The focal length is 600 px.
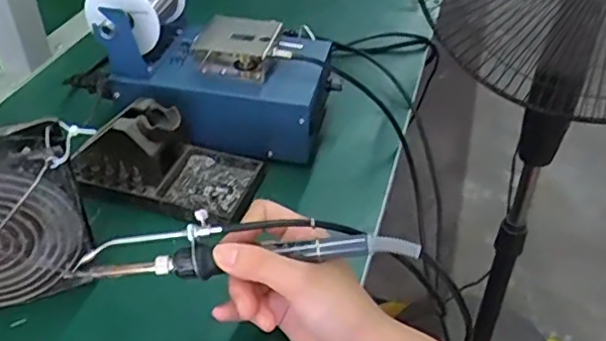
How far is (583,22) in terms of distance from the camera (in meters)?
0.586

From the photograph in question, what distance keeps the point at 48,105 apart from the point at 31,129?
296 millimetres

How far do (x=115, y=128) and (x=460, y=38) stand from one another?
0.404 metres

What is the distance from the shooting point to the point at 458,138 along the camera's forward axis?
5.383 feet

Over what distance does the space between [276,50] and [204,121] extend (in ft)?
0.291

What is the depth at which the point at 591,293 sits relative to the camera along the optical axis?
4.420 ft

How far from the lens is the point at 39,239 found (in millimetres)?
390

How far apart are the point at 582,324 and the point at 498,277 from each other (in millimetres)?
446

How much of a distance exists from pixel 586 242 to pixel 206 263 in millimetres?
1351

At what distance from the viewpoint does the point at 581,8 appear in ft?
1.860

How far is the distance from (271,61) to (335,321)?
0.843 feet

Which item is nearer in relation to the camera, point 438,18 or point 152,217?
point 152,217

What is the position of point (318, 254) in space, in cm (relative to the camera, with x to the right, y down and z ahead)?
(0.9, 5.0, 35.7)

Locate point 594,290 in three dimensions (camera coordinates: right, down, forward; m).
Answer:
(0.658, 0.270, 1.353)

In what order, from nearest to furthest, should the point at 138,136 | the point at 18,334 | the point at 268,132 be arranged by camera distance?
the point at 18,334, the point at 138,136, the point at 268,132

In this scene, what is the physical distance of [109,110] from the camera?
53.6 cm

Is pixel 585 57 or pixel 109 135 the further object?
pixel 585 57

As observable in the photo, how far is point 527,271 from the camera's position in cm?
132.8

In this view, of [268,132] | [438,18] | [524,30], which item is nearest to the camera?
[268,132]

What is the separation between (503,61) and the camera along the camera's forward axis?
0.636 metres

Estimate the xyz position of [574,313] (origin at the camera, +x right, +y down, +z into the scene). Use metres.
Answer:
(0.595, 0.314, 1.316)

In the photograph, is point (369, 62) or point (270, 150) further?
point (369, 62)

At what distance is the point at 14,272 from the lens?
0.401m
